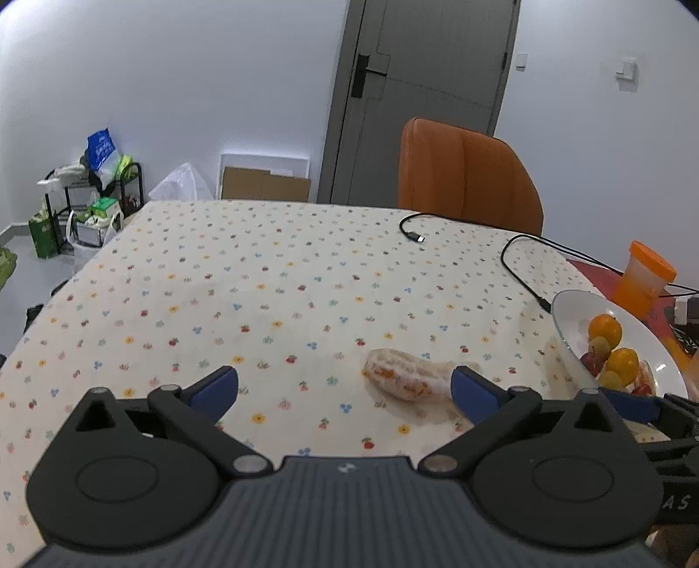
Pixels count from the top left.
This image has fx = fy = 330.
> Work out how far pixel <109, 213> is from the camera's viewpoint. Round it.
Maybe 1.20 m.
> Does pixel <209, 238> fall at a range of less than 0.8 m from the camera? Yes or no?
Yes
